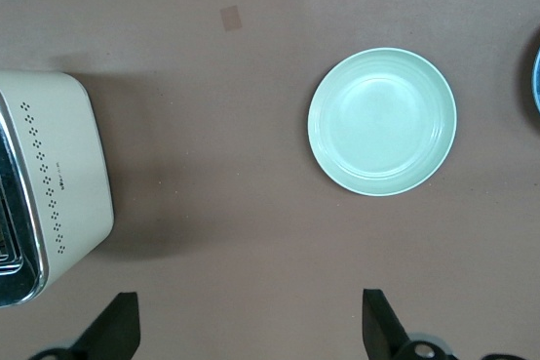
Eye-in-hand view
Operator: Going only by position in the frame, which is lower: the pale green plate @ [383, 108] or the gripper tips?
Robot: The gripper tips are lower in the frame.
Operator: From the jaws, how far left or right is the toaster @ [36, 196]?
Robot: Probably 23.5 cm to the left.
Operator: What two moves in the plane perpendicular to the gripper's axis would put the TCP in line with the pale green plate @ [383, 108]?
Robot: Move the gripper 15.6 cm to the right and 9.6 cm up.
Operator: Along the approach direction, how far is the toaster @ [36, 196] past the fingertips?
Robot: 21.8 cm from the fingertips.
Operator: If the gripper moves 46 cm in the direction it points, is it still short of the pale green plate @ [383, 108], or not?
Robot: No
